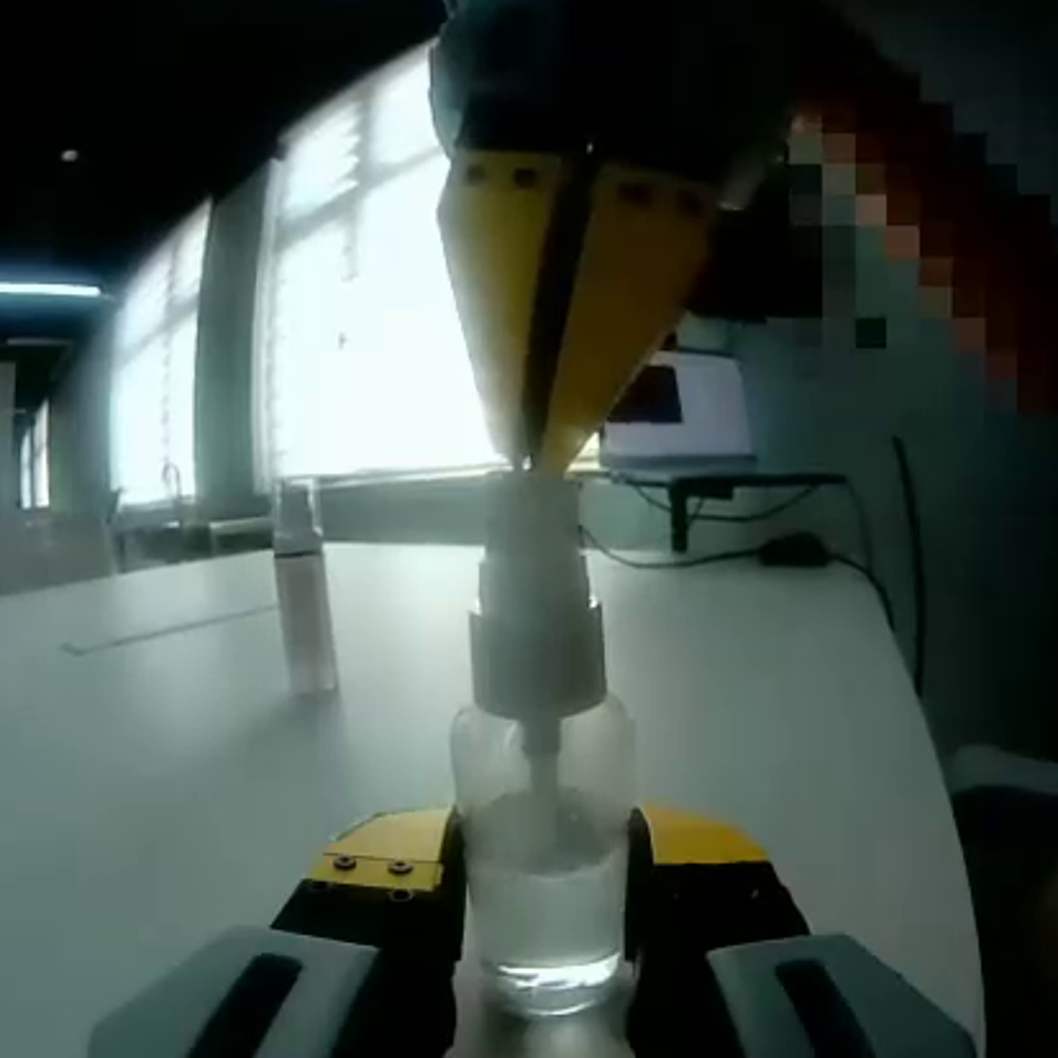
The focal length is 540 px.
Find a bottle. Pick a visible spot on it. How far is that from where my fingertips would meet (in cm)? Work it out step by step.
Where the fingertips would meet: pixel (514, 788), depth ≈ 12.4 cm
Bottle: pixel (544, 739), depth ≈ 8.4 cm
Forward = object depth − fingertip depth = 8.4 − 12.4 = -4.0 cm
Right of the fingertips ≈ 0.6 cm
Down from the fingertips ≈ -2.5 cm
Total distance = √(forward² + right² + down²) = √((-4.0)² + 0.6² + (-2.5)²) = 4.8 cm
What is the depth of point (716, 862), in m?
0.079
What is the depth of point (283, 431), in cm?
199.6
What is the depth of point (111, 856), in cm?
12.4
